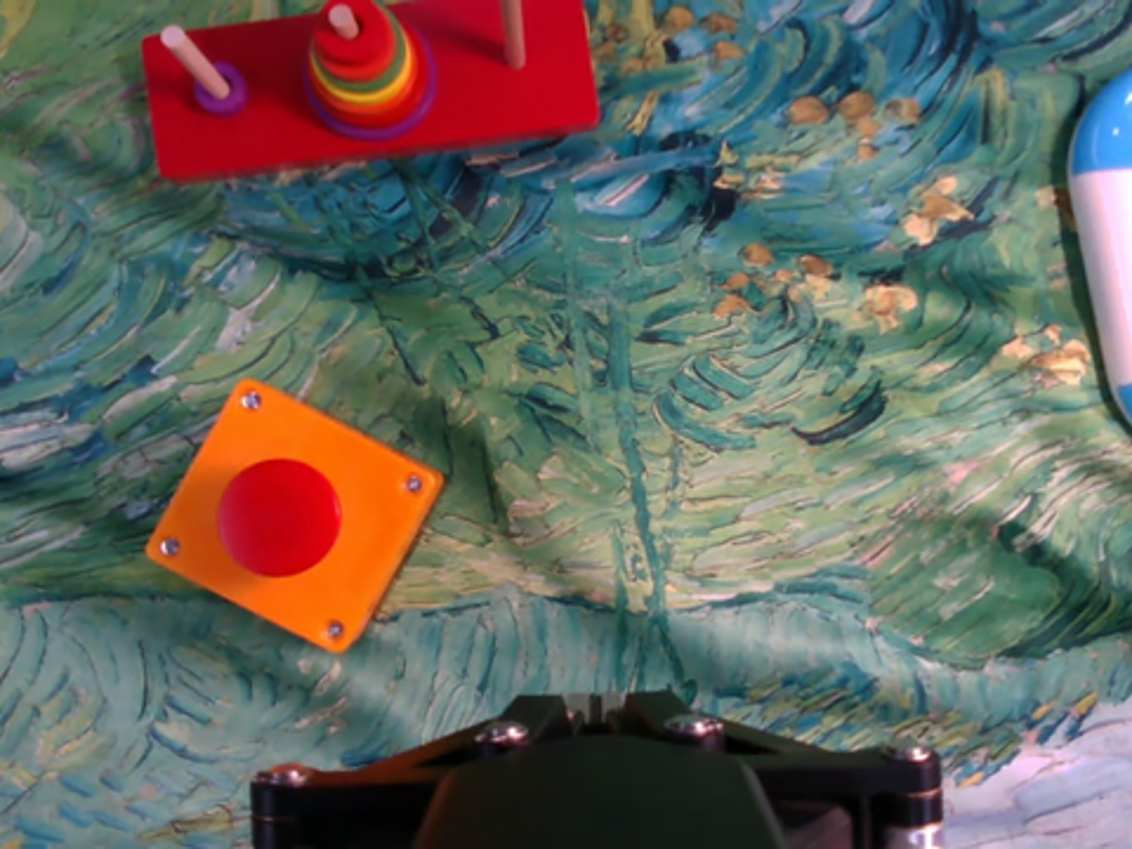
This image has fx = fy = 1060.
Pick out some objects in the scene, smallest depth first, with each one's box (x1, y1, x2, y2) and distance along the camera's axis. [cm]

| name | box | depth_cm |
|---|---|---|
| red ring stacking toy | [217, 460, 342, 578] | 35.6 |
| orange box with red button | [146, 380, 443, 651] | 35.7 |
| red ring stacking toy | [307, 0, 434, 137] | 40.3 |

